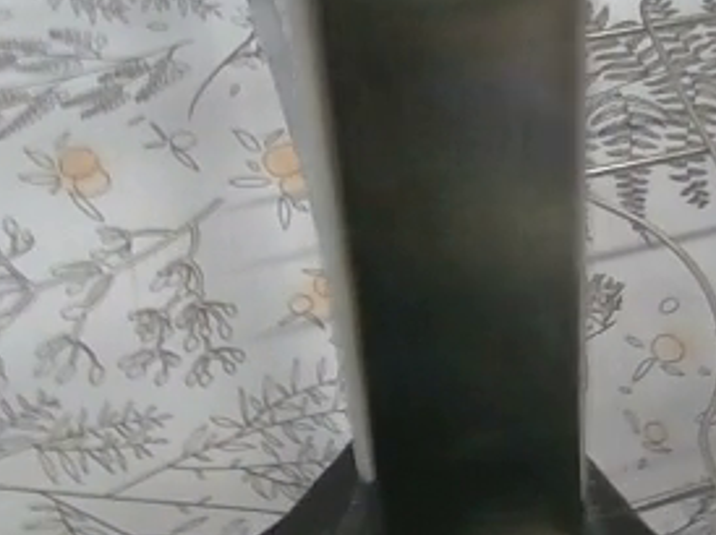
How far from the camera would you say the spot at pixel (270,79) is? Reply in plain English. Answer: Roughly 32.0 centimeters from the viewpoint.
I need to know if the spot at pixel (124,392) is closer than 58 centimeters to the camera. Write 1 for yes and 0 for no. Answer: 1
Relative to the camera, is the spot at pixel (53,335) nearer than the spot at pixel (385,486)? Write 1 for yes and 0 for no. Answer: 0
